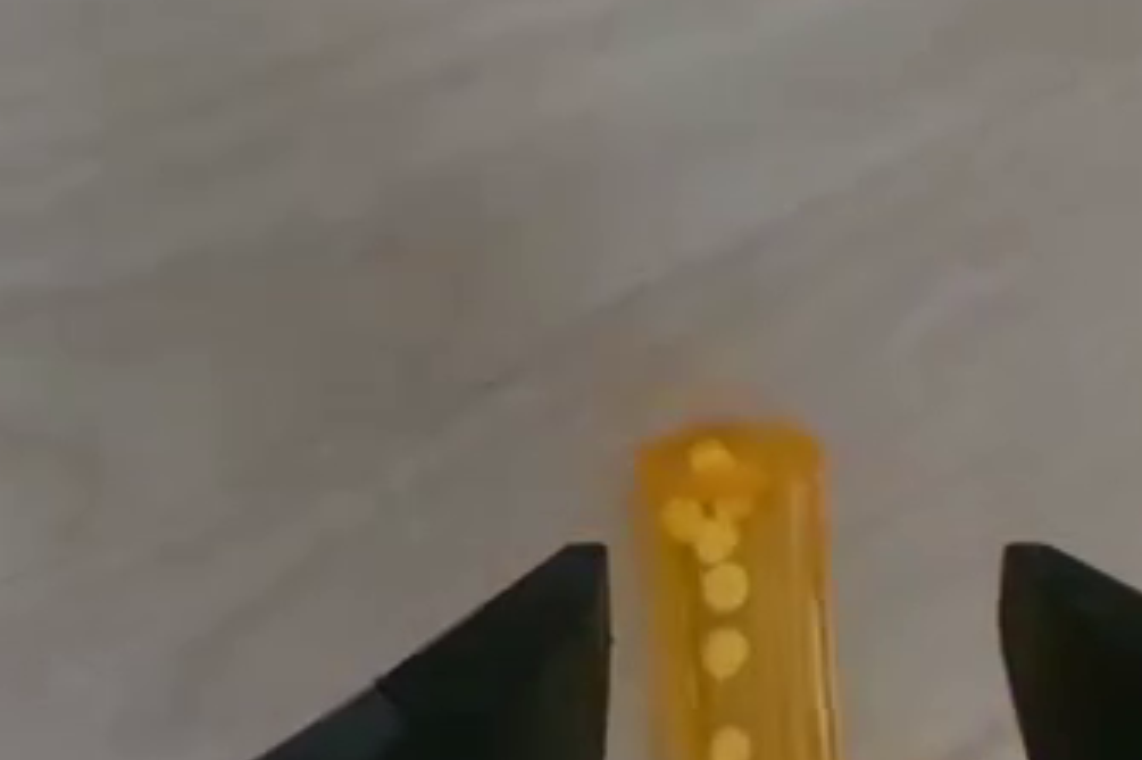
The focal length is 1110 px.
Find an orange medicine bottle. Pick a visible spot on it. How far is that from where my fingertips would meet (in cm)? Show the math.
Where the fingertips would meet: pixel (812, 599), depth ≈ 11.0 cm
Orange medicine bottle: pixel (744, 676), depth ≈ 13.7 cm
Forward = object depth - fingertip depth = 13.7 - 11.0 = 2.7 cm
Right of the fingertips ≈ -0.6 cm
Down from the fingertips ≈ 1.4 cm
Straight-line distance = sqrt(forward^2 + right^2 + down^2) = sqrt(2.7^2 + (-0.6)^2 + 1.4^2) = 3.1 cm
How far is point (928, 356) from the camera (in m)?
0.153
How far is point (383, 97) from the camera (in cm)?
11.5
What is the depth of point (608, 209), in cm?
12.9
